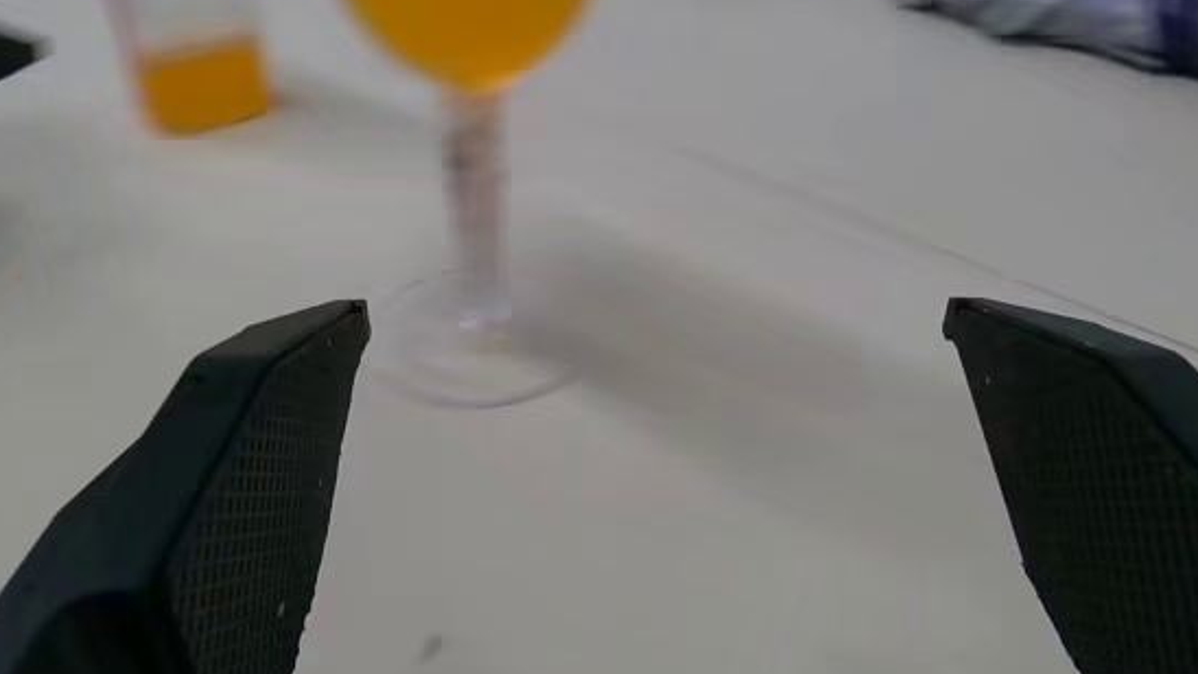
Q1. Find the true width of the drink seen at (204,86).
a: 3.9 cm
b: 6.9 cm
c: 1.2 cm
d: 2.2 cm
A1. a: 3.9 cm

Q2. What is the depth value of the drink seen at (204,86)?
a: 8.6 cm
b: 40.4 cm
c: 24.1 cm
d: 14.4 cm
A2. b: 40.4 cm

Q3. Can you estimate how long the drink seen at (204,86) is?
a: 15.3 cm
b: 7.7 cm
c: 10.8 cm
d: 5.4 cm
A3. d: 5.4 cm

